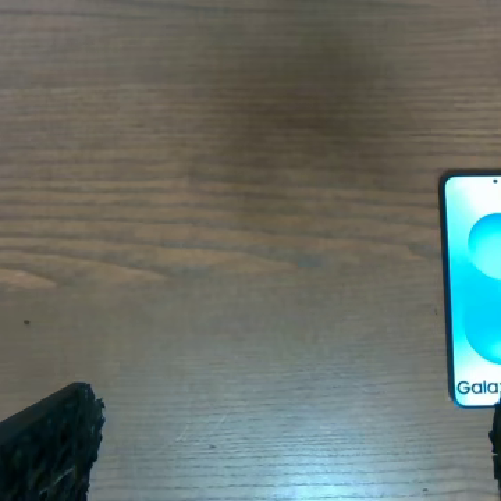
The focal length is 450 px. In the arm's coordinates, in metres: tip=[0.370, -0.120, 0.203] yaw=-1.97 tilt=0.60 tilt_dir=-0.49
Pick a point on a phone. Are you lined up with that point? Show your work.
Phone: at (500, 283)
Where the gripper would land if it went straight down: (280, 347)
Gap right in the picture ~ 0.147 m
Gap up in the picture ~ 0.043 m
Picture right, in the arm's axes = (cos(yaw), sin(yaw)) = (cos(-1.97), sin(-1.97)) = (-0.389, -0.921)
Picture up, in the arm's axes = (-sin(yaw), cos(yaw)) = (0.921, -0.389)
Move = gap right * picture right + gap up * picture up = 0.147 * (-0.389, -0.921) + 0.043 * (0.921, -0.389) = (-0.018, -0.152) m
Target = tip + move = (0.370, -0.120) + (-0.018, -0.152) = (0.352, -0.272) m
Distance to move = sqrt((-0.018)**2 + (-0.152)**2) = 0.153 m
Lined up (within 0.02 m)? 0.153 >= 0.02, so no
